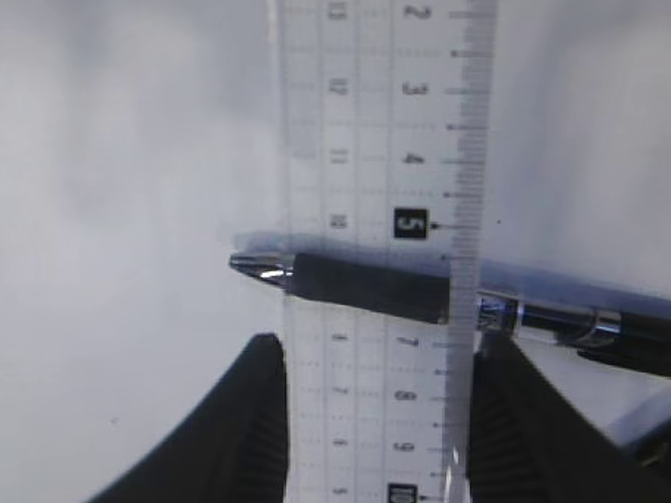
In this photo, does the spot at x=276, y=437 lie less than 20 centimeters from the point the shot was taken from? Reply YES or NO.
YES
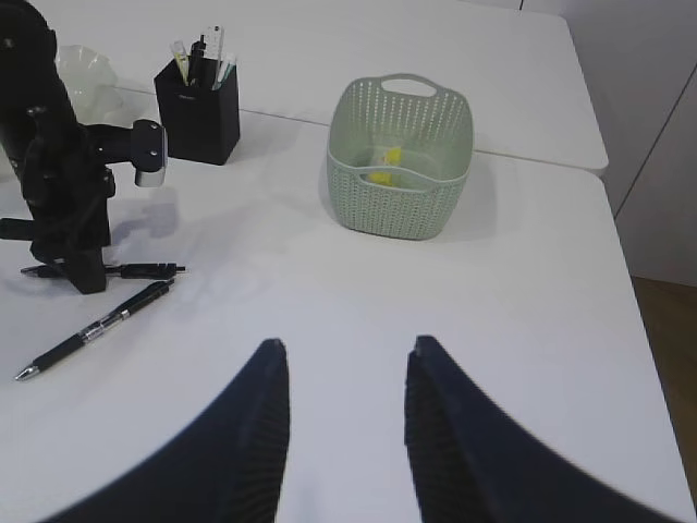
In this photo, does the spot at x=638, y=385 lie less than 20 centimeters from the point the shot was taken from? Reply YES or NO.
NO
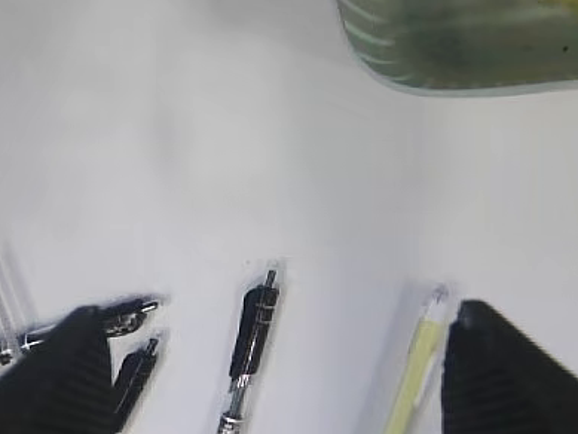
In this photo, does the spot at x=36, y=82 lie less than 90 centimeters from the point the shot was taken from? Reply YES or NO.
YES
